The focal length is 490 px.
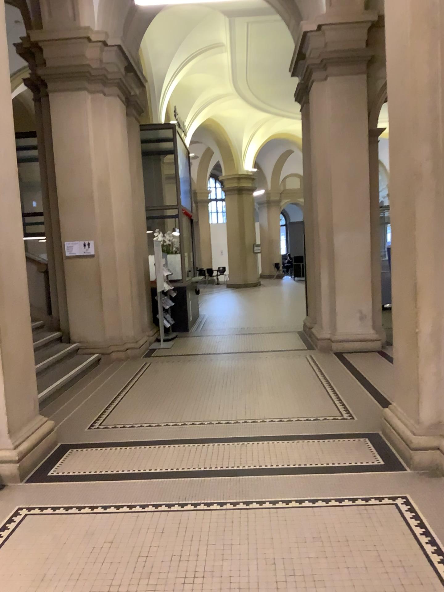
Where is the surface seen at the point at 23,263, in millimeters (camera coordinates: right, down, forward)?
(-1574, -241, 3875)

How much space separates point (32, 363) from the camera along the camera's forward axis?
13.1 feet

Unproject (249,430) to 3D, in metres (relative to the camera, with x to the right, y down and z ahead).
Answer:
(0.23, 1.16, 4.19)

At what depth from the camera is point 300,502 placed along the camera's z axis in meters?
3.00

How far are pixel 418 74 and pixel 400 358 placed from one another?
1959 mm

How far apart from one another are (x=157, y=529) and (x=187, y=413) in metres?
1.87

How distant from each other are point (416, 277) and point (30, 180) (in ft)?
10.3

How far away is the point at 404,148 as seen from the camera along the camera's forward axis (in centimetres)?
333

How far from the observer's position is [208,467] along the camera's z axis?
3.56m

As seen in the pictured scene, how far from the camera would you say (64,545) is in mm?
2650

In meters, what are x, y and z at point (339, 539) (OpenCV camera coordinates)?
(0.62, 1.29, 2.60)

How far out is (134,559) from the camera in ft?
8.22

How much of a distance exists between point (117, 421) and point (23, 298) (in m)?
1.45

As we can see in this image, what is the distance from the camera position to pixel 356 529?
2.67 m

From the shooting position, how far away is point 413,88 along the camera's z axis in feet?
10.6

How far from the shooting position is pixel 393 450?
3631mm

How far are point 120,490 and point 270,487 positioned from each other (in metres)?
0.99

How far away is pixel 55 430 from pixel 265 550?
244 centimetres
